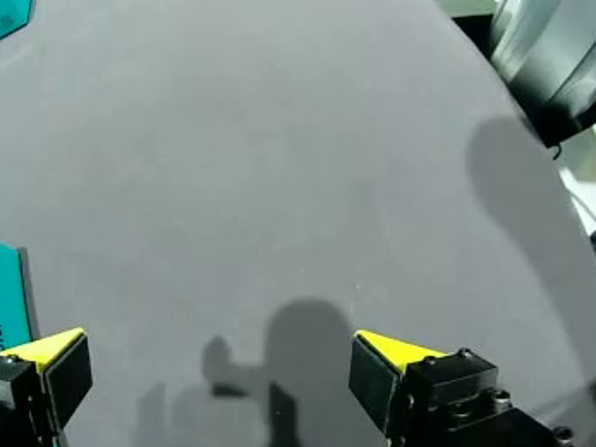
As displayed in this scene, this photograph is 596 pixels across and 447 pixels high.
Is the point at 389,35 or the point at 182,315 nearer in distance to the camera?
the point at 182,315

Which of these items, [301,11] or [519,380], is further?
[301,11]

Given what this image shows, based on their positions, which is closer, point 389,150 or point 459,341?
point 459,341

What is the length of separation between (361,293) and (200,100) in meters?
0.254

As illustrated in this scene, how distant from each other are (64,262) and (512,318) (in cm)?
44.5

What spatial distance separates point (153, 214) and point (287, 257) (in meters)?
0.130

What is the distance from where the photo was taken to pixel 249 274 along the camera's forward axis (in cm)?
30.9

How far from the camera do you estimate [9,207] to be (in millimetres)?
305

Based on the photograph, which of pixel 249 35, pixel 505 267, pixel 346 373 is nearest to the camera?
pixel 346 373

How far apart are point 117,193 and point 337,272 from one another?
0.221 meters

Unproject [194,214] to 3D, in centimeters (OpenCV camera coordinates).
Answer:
(-9.4, -0.8, 32.2)

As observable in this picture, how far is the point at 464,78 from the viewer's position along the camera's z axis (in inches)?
15.93

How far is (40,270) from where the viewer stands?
0.289 meters

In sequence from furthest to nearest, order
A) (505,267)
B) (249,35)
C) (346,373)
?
(249,35) > (505,267) > (346,373)

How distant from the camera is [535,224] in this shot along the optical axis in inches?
13.68

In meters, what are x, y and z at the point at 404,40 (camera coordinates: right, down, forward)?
(0.147, -0.232, 0.416)

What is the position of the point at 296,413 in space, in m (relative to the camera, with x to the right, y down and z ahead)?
(0.004, 0.158, 0.274)

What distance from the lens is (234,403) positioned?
0.273m

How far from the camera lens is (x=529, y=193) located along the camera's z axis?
0.359 metres

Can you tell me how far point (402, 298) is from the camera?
12.29 inches

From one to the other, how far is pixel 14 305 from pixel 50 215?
0.101 metres

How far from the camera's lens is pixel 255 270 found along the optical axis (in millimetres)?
310

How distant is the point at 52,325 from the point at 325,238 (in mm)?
269
